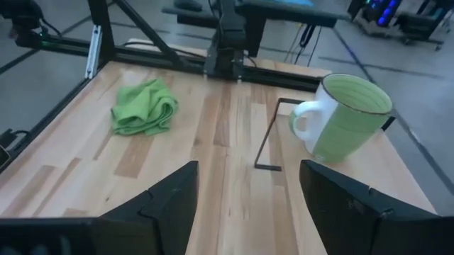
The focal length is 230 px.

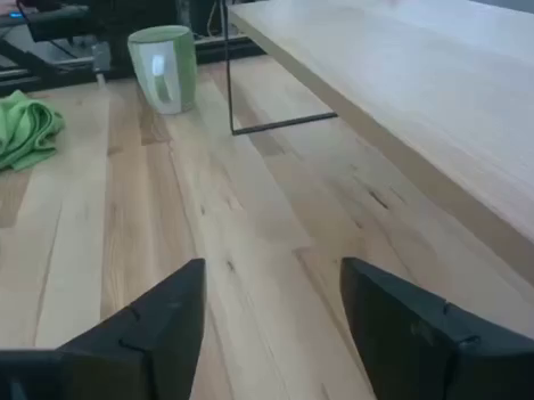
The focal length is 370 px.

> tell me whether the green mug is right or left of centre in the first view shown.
right
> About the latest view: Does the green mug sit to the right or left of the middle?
left
